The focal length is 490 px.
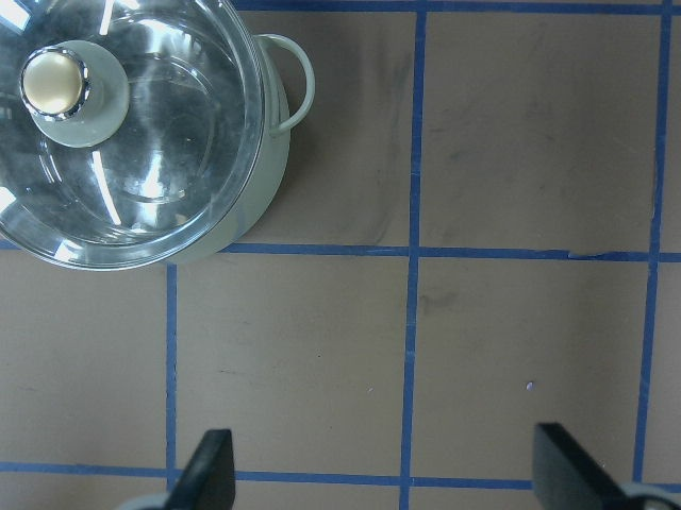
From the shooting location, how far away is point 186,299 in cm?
49.9

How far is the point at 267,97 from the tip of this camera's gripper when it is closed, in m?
0.277

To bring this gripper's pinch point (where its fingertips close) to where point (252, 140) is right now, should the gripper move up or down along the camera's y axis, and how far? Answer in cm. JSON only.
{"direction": "up", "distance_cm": 14.2}

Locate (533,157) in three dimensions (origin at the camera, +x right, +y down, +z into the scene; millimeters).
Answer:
(182, -92, 480)

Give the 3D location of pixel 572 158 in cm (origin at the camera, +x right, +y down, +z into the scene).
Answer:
(22.0, -9.1, 47.9)

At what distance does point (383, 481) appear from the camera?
0.508 m

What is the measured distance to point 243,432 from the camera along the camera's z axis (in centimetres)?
50.8

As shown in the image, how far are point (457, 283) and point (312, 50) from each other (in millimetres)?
269

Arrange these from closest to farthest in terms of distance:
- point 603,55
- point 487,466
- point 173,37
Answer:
point 173,37 → point 603,55 → point 487,466

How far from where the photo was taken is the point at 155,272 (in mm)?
498

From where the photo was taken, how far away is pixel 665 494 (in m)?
0.499

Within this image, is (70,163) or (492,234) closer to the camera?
(70,163)

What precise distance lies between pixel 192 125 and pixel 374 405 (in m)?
0.319

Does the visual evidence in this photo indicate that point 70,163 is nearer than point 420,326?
Yes

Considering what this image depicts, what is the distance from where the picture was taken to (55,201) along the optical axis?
1.299 ft

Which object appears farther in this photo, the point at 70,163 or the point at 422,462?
the point at 422,462

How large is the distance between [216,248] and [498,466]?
0.358 metres

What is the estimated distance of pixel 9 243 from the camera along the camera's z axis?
1.637 feet

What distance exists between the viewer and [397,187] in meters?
0.486

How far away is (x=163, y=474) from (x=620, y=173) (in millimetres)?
556

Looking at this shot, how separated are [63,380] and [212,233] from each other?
0.861 ft

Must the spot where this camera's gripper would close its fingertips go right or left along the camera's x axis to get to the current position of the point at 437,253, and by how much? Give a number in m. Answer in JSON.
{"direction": "right", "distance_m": 0.080}

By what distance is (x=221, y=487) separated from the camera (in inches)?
5.16

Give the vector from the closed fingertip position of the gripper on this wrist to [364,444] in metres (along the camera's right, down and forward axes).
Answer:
(0.007, 0.139, 0.346)

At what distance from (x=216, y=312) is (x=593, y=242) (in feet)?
1.254

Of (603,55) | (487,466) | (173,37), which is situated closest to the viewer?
(173,37)

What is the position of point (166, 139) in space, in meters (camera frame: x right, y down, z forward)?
(-0.150, -0.094, 0.410)
